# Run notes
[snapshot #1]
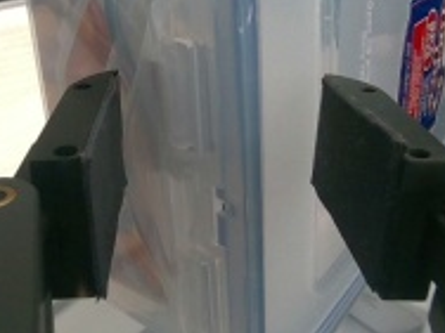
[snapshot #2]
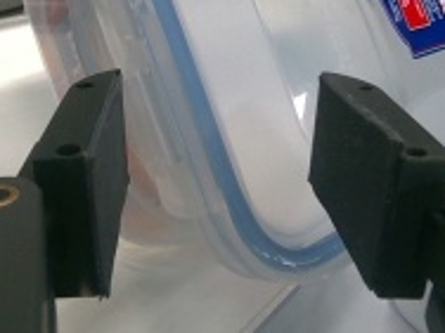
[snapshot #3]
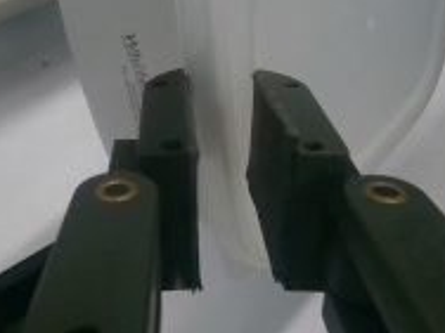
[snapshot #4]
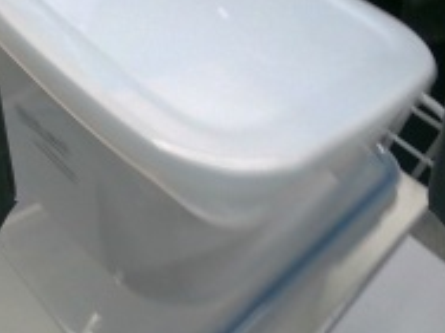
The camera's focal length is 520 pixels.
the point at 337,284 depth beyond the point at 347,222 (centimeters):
6.2
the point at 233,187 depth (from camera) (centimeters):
13.0
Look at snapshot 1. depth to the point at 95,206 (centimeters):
8.5
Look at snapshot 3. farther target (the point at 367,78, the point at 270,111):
point at 367,78
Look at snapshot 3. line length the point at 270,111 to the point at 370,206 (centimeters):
2.9
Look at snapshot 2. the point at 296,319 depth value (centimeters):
41.6
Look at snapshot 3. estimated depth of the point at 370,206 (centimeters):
7.3
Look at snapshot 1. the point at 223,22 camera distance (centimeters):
9.9
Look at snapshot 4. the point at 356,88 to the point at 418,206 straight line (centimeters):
17.9
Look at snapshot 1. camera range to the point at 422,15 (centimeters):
21.0
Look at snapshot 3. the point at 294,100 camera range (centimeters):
9.8
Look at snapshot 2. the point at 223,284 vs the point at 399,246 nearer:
point at 399,246
